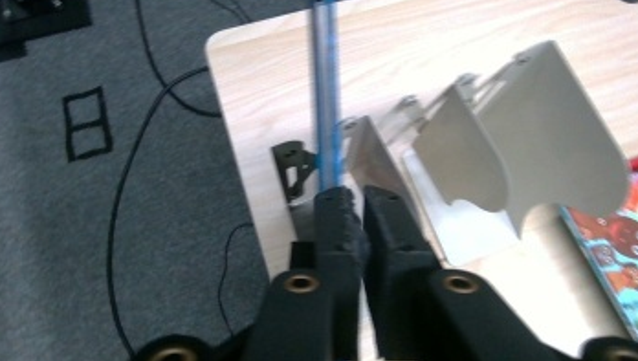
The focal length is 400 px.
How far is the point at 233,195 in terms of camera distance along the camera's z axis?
1.08 meters

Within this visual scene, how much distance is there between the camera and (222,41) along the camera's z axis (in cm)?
48.2

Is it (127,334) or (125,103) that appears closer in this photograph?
(127,334)

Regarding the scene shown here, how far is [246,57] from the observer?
0.48 metres

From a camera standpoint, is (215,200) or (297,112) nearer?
(297,112)

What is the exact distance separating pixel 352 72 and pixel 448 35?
5.16 inches

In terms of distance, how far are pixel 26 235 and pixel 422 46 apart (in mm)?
1091

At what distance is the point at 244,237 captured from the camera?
3.440ft

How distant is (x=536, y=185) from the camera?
0.37 m

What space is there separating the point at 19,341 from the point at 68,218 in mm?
317

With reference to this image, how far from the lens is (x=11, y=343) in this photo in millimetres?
963

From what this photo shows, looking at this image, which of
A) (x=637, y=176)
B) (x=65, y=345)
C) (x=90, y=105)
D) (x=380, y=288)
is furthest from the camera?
(x=90, y=105)

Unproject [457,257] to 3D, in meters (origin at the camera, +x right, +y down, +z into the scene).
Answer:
(0.146, 0.082, 0.418)

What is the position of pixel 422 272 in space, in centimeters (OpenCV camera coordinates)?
(2.1, 1.8, 7.9)

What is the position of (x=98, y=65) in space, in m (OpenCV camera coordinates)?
(-0.649, -0.339, 1.176)

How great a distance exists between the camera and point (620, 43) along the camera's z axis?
50.1 centimetres

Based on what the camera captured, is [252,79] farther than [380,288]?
Yes

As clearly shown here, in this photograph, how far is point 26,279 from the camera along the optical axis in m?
1.00

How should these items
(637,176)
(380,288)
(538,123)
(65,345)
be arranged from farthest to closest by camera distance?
(65,345) > (637,176) > (538,123) > (380,288)

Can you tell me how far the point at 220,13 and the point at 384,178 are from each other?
1098 millimetres

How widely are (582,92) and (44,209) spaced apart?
120.8 cm

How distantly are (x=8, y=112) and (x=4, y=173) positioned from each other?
180 millimetres

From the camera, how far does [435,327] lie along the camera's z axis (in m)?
0.07
